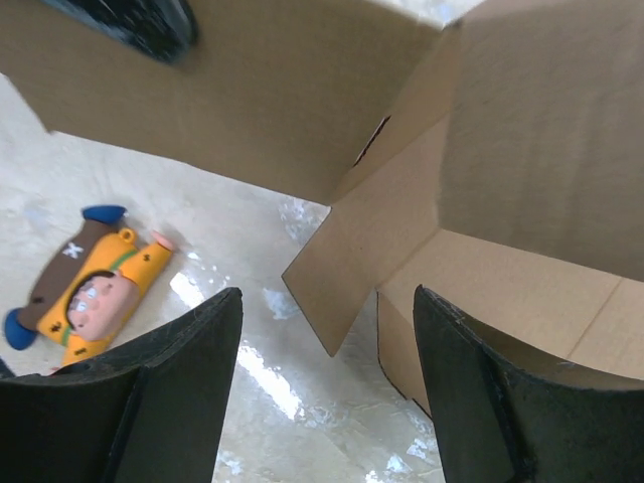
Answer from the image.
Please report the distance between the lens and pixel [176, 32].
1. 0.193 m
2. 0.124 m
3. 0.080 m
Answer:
3. 0.080 m
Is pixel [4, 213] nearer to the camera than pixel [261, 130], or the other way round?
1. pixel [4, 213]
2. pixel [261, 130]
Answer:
2. pixel [261, 130]
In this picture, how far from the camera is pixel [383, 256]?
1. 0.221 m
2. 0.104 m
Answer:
1. 0.221 m
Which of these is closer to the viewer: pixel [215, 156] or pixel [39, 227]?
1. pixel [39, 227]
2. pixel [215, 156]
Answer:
2. pixel [215, 156]
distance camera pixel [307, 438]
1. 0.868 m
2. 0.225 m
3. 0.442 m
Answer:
2. 0.225 m
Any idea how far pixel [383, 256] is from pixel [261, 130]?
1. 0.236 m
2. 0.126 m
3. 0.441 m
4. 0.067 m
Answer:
2. 0.126 m
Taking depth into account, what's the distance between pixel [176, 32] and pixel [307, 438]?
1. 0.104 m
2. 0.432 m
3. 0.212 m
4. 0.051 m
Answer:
3. 0.212 m
